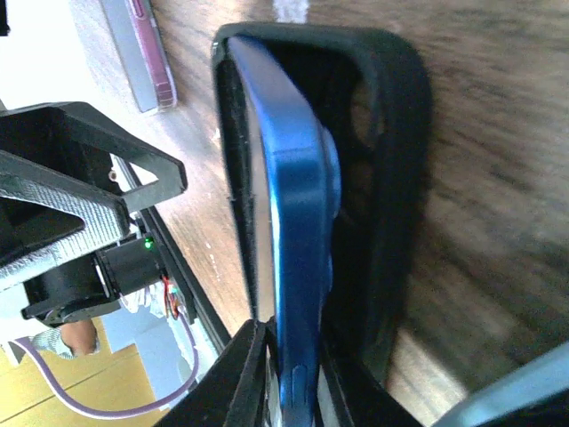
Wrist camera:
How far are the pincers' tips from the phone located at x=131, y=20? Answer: Approximately 0.167 metres.
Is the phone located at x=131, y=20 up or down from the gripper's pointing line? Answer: Up.
